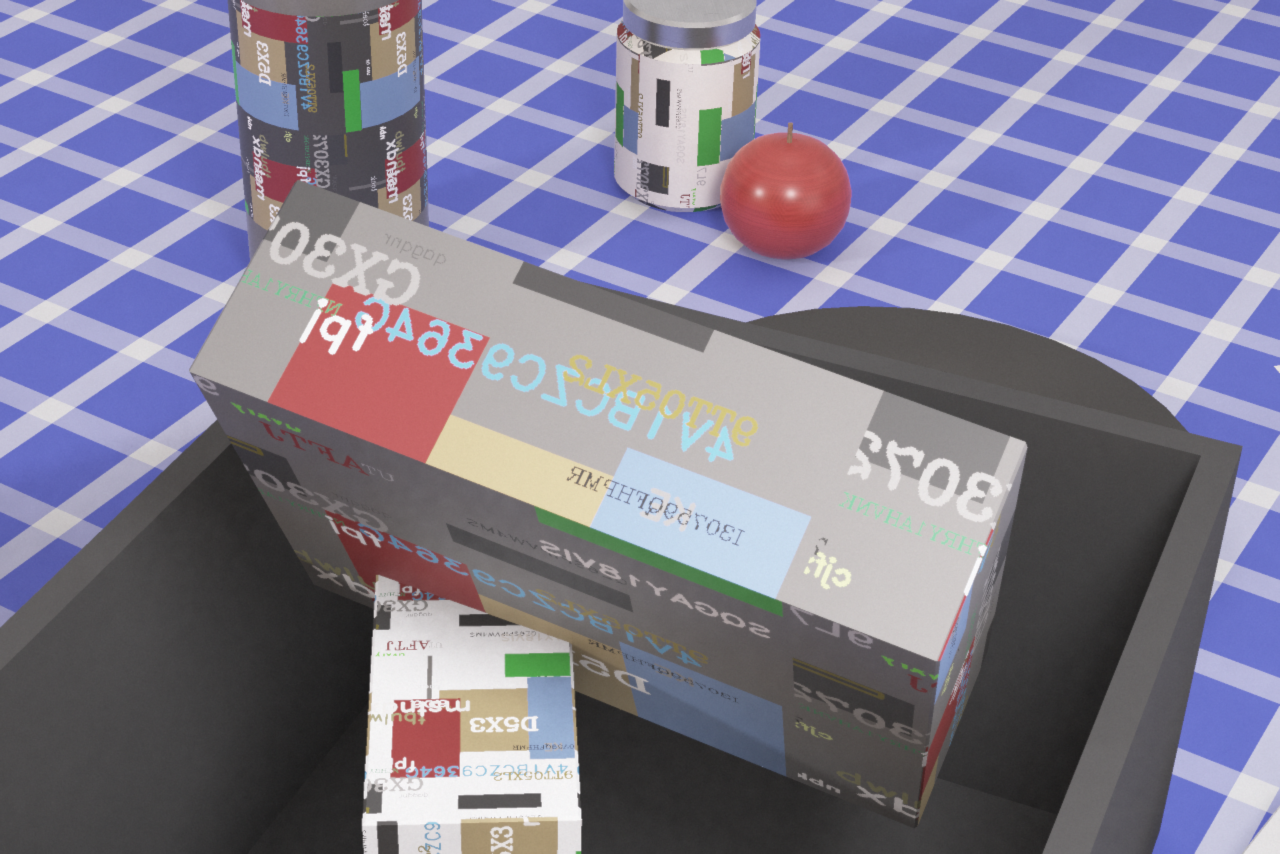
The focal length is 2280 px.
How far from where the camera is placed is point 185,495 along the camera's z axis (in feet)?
2.27

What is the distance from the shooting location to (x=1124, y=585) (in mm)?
757

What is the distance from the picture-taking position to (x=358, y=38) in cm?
101.2

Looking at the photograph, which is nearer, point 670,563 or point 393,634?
point 670,563

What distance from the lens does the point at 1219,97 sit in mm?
1304

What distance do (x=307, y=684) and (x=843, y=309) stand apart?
37.4cm

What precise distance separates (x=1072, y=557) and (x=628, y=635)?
19.8 cm

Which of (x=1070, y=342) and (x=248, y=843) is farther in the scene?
(x=1070, y=342)

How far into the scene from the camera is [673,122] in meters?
1.15

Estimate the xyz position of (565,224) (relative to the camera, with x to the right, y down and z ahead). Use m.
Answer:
(-0.038, -0.104, 1.167)

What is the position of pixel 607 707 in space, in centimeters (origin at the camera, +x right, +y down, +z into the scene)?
(-1.2, 10.6, 86.3)

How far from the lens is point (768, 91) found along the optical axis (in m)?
1.30

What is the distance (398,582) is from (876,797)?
155 mm

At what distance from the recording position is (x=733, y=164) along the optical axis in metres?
1.12

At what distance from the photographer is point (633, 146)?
3.822ft

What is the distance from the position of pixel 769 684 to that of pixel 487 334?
122 mm
